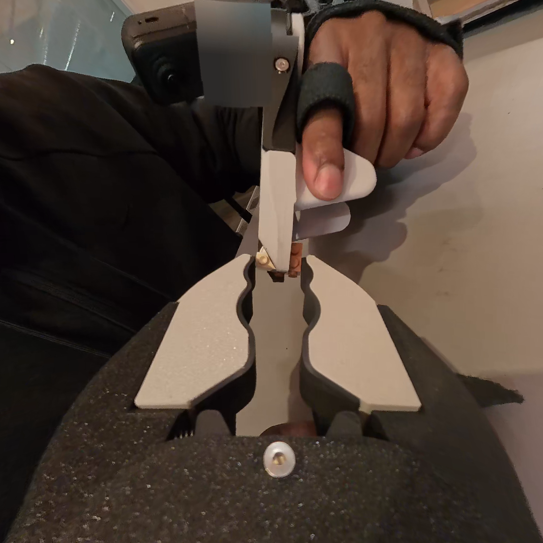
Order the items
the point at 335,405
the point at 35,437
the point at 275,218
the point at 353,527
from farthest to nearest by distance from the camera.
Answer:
the point at 35,437
the point at 275,218
the point at 335,405
the point at 353,527

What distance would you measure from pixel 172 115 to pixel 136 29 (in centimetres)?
18.4

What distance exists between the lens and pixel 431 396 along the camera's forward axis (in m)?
0.063

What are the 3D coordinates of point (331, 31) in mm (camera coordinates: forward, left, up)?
(137, -32, 122)

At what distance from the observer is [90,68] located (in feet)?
7.635

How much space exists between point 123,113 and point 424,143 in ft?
1.020

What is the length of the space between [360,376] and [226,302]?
0.050 meters

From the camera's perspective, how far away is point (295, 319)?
0.207 meters

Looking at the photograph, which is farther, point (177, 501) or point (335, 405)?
point (335, 405)

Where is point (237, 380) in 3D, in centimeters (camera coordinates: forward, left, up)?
(6.9, 0.9, -2.9)

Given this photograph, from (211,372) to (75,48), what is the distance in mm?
3244

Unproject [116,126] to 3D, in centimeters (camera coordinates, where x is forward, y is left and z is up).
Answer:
(28.8, 16.2, 15.3)

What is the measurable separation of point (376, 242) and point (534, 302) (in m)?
0.096

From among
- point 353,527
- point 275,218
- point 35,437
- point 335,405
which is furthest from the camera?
point 35,437

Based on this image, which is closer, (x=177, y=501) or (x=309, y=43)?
(x=177, y=501)

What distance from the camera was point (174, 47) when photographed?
0.521 ft

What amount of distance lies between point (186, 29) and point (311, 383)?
0.197 m

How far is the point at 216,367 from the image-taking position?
7.1 cm

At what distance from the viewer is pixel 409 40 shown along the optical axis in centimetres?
13.9

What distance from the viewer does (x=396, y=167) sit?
224 millimetres

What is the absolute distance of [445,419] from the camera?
0.192 feet

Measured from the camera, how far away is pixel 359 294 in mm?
98

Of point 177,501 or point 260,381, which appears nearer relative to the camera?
point 177,501
